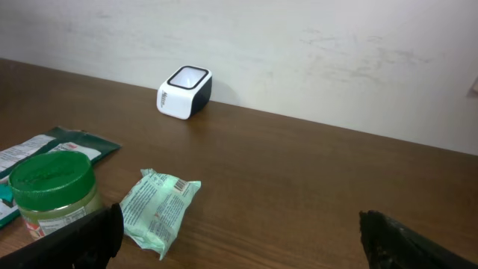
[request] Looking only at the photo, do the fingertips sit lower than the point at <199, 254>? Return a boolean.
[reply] False
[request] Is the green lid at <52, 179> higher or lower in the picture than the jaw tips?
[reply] Higher
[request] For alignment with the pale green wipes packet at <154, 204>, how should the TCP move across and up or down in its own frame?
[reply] Left 92 millimeters, down 111 millimeters
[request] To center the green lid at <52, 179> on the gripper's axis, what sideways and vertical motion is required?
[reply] Left 158 millimeters, down 50 millimeters
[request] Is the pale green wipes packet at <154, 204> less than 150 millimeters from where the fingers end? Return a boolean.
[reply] False
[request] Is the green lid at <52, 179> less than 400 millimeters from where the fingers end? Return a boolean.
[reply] True
